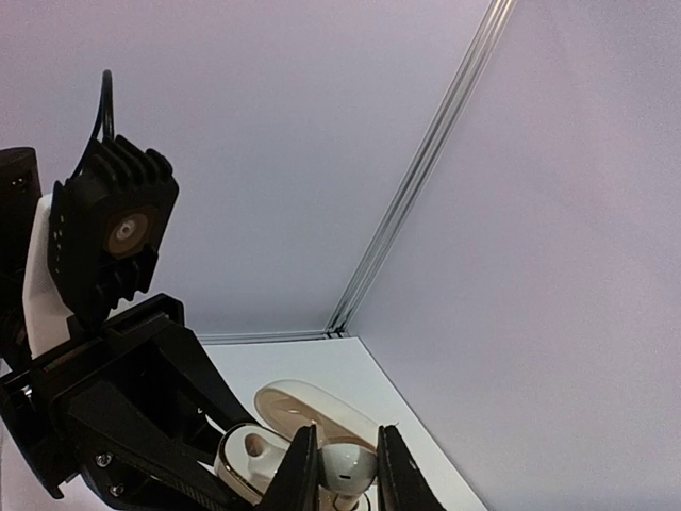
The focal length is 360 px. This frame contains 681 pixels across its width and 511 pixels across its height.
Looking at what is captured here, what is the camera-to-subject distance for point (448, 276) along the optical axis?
25.63 inches

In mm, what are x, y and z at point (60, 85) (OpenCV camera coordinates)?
(-351, -210, 322)

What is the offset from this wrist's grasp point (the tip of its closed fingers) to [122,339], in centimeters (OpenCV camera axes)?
(-9.0, -1.8, 3.3)

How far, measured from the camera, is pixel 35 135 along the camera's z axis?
0.335 meters

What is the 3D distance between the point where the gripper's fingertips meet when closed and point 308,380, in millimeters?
581

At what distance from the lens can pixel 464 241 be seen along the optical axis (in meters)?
0.628

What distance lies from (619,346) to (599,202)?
210mm

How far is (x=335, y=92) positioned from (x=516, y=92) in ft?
1.063

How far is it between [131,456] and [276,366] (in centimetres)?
57.4

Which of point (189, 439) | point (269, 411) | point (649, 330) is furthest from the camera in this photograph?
point (649, 330)

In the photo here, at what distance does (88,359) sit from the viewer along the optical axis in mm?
109

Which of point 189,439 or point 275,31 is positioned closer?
point 189,439

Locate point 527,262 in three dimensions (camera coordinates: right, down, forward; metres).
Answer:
(0.296, 0.013, 0.529)

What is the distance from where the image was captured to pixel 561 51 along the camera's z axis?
47.9 cm

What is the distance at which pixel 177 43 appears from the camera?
14.79 inches

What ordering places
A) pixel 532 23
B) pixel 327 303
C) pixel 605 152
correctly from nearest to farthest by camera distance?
pixel 605 152 < pixel 532 23 < pixel 327 303

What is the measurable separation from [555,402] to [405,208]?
1.538 ft

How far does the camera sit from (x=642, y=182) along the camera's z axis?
1.261 ft

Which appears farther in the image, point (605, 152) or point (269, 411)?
point (605, 152)

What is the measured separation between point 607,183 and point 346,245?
0.503 meters

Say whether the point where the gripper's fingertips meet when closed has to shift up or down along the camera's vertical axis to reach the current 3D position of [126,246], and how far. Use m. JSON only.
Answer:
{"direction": "up", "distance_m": 0.055}

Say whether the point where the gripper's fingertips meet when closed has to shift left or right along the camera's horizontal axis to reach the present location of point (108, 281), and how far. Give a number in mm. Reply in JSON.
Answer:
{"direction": "left", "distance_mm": 78}

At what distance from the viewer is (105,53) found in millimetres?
335

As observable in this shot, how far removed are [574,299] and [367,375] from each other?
0.433 meters

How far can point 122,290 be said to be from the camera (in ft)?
0.358

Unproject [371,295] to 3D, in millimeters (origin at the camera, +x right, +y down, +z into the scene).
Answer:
(66, 91, 804)

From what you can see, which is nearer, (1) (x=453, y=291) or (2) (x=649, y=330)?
(2) (x=649, y=330)
